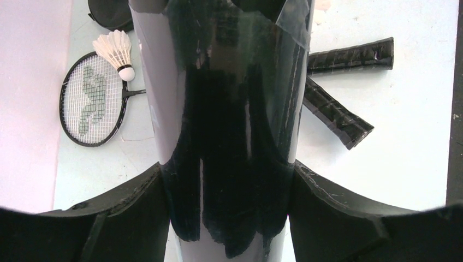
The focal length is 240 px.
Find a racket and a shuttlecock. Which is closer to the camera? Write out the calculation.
Racket: at (95, 95), depth ≈ 48.5 cm
Shuttlecock: at (111, 45), depth ≈ 40.5 cm
Depths: 40.5 < 48.5
Closer to the camera: shuttlecock
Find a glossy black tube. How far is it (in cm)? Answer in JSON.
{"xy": [224, 62], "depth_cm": 6.6}
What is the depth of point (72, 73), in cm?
53.4
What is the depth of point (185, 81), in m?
0.071
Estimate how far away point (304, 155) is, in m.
0.284
